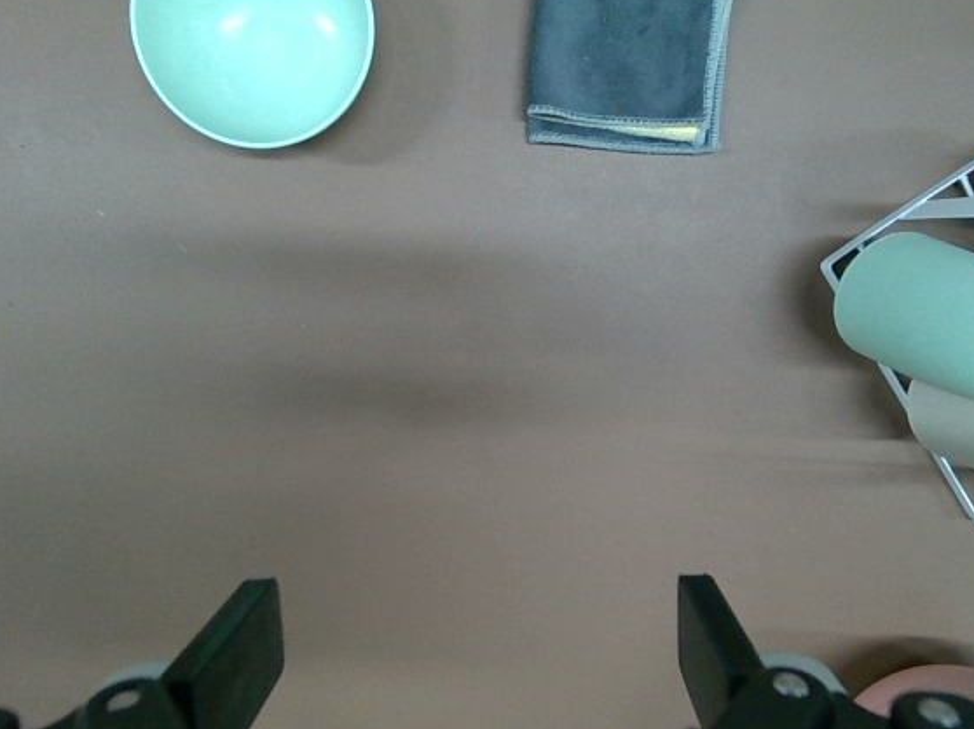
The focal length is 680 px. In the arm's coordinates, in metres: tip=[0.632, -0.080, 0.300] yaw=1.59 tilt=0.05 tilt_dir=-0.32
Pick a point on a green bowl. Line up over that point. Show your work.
Green bowl: at (252, 14)
Going straight down, the gripper lands at: (512, 357)
Error right in the picture ≈ -0.157 m
Error up in the picture ≈ 0.219 m
Picture right, in the arm's axes = (cos(yaw), sin(yaw)) = (cos(1.59), sin(1.59)) = (-0.019, 1.000)
Picture up, in the arm's axes = (-sin(yaw), cos(yaw)) = (-1.000, -0.019)
Move = error right × picture right + error up × picture up = -0.157 × (-0.019, 1.000) + 0.219 × (-1.000, -0.019) = (-0.216, -0.161) m
Target = tip + move = (0.632, -0.080) + (-0.216, -0.161) = (0.416, -0.241) m
Distance to move = √((-0.216)² + (-0.161)²) = 0.269 m
Lined up before the move (within 0.02 m)? 0.269 ≥ 0.02, so no
